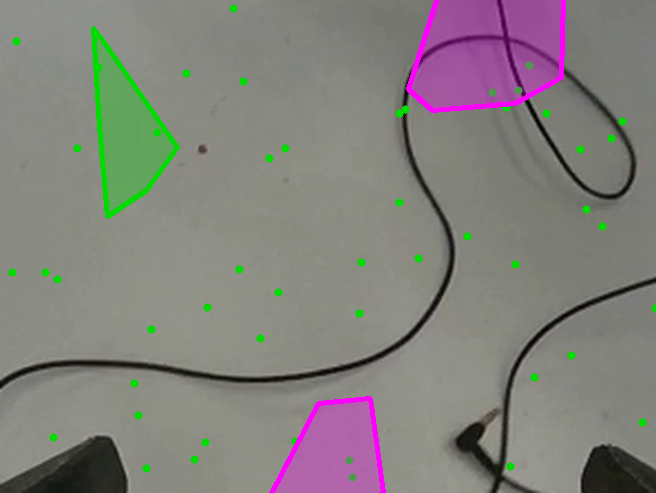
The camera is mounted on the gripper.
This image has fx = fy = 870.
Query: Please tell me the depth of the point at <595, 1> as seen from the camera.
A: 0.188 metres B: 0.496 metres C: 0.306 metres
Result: B: 0.496 metres
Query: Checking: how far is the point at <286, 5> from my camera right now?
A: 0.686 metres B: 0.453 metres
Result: B: 0.453 metres
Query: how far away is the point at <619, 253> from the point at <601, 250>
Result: 0.009 metres.
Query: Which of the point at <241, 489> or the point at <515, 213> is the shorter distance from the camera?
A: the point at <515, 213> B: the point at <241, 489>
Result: B: the point at <241, 489>
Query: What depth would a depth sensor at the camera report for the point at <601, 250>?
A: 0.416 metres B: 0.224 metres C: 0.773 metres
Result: A: 0.416 metres
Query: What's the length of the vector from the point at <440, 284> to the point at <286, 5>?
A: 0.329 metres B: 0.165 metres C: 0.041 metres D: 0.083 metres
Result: B: 0.165 metres
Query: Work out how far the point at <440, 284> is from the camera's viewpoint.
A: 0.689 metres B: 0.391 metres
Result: B: 0.391 metres
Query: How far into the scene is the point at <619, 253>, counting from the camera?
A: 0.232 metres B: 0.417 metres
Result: B: 0.417 metres
